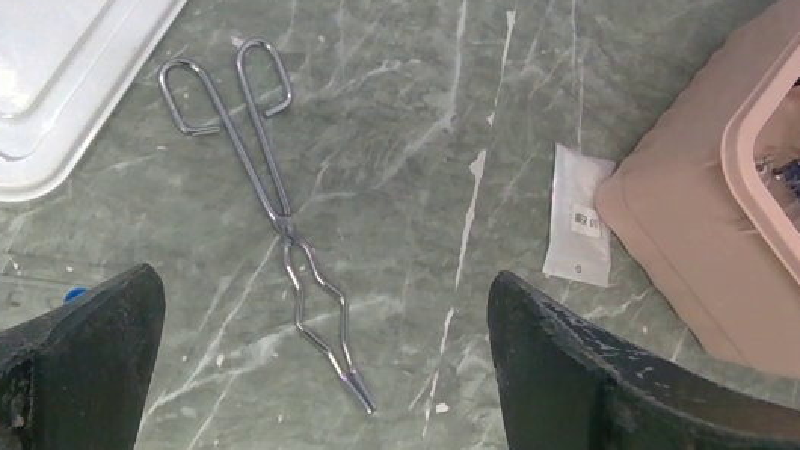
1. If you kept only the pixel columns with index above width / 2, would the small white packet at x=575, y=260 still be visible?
yes
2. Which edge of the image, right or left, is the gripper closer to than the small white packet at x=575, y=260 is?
left
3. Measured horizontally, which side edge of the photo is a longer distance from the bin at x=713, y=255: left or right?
left
